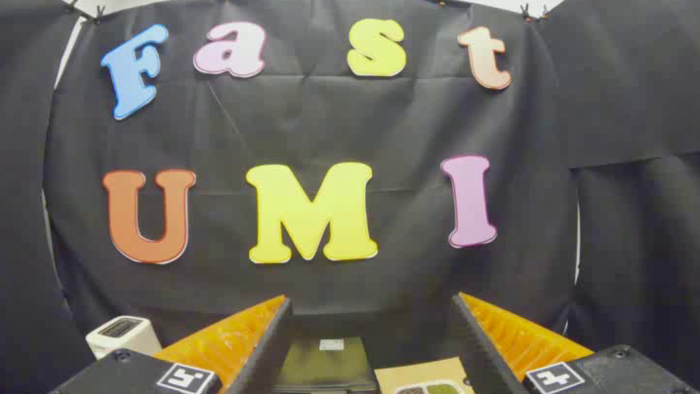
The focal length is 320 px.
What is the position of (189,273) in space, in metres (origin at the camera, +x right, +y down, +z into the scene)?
(-0.444, 0.247, 0.764)

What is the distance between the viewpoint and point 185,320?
29.27 inches

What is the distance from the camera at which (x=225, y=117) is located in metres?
0.815

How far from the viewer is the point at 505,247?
853 mm

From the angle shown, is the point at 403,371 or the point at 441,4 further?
the point at 441,4

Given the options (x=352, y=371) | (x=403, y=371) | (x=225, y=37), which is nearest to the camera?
(x=352, y=371)

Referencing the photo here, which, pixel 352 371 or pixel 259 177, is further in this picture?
pixel 259 177

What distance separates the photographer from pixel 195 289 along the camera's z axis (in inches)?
29.95

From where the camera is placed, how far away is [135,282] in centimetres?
72.9

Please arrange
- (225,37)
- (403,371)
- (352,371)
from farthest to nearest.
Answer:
1. (225,37)
2. (403,371)
3. (352,371)

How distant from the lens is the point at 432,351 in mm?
820

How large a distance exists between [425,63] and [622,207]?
0.792 metres

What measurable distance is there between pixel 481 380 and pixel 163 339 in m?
0.977

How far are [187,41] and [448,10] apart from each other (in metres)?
0.925

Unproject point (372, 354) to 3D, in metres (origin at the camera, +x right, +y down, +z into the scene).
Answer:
(0.055, 0.524, 0.798)

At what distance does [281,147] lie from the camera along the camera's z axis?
83.2 cm

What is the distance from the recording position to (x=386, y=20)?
87.7cm

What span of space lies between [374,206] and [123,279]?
0.802 metres

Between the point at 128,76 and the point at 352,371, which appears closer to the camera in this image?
the point at 352,371

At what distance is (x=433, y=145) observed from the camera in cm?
86.0

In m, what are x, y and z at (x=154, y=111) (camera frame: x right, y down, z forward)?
(-0.598, -0.281, 0.782)

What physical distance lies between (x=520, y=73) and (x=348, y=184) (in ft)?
2.399

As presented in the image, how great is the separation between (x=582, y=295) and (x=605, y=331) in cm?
18.1
